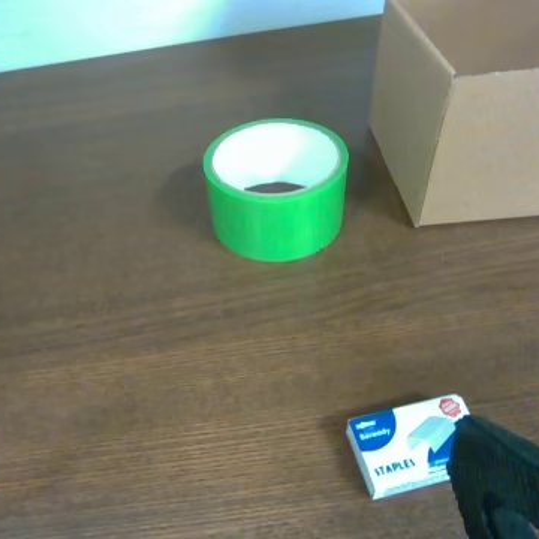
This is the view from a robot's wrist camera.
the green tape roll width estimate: 81mm
